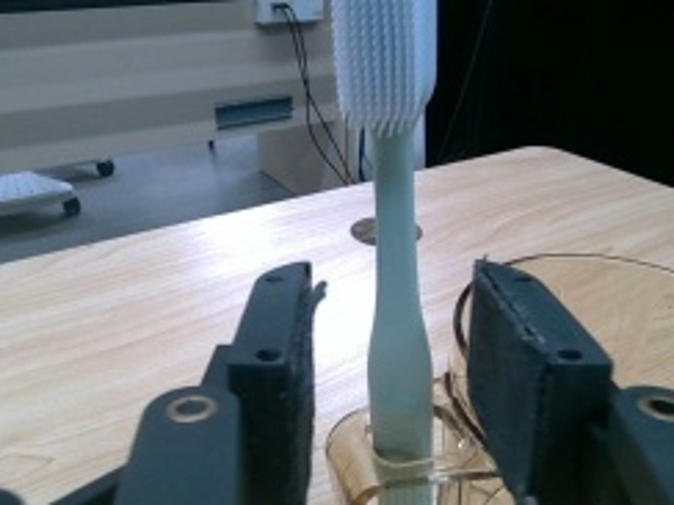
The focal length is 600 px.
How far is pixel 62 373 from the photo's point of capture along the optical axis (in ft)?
0.911

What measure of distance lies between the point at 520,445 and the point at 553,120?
148.2cm

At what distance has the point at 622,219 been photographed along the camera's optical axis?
1.429 feet

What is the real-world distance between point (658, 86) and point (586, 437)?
4.278 feet

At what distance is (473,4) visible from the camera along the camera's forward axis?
1320 mm

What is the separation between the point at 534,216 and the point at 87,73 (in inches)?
45.38

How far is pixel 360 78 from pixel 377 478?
7.9cm

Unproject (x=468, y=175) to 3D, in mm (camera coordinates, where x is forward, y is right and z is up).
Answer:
(517, 112, 66)

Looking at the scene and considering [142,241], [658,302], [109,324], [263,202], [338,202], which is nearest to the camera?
[658,302]

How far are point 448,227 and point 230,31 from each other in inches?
45.36

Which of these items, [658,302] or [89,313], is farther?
[89,313]

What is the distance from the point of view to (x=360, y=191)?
1.582 feet

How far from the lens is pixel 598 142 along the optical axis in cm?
133.1

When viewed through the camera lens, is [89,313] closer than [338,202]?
Yes

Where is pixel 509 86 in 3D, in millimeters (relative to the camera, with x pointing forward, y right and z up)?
(1428, 405, 388)

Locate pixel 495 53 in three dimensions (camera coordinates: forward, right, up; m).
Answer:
(1.363, 0.355, 0.444)

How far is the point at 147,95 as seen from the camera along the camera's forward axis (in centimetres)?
138.1

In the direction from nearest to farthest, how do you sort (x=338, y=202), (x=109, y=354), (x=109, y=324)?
(x=109, y=354), (x=109, y=324), (x=338, y=202)

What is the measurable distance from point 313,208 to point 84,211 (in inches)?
62.81

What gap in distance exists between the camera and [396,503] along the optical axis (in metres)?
0.124

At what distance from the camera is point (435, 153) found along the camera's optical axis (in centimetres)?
151.7

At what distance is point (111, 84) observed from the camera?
1.330m

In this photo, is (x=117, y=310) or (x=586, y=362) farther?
(x=117, y=310)
